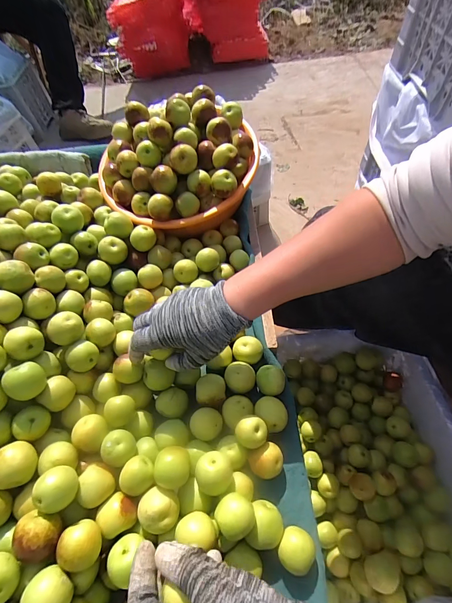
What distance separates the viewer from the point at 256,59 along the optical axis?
183.6 cm

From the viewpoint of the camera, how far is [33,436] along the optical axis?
31.7 centimetres

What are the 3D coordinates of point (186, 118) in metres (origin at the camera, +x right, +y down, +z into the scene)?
(-0.060, -0.279, 0.472)

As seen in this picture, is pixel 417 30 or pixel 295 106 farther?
pixel 295 106

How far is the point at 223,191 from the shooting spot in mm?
455

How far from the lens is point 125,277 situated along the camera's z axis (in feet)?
1.46

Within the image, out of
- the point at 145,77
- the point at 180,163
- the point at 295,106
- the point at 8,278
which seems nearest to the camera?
the point at 8,278

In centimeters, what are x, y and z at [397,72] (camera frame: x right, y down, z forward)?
(33.5, -44.6, 60.2)

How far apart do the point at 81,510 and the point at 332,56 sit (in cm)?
238.5

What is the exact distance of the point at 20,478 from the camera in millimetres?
291

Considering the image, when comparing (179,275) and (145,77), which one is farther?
(145,77)

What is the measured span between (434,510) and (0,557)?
577mm

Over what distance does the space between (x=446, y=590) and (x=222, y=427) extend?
16.73 inches

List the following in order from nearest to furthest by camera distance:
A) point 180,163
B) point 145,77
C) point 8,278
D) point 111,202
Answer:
point 8,278 < point 180,163 < point 111,202 < point 145,77

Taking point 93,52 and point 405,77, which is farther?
point 93,52

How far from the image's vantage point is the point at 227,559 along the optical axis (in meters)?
0.29

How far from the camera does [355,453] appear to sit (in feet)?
1.68

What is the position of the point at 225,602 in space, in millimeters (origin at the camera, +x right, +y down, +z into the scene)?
(0, 187, 193)

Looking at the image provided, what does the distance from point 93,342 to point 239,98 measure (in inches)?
71.54

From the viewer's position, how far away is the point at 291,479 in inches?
13.39

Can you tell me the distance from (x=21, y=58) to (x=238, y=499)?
6.503ft

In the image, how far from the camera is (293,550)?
11.24 inches

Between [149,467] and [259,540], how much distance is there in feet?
0.41
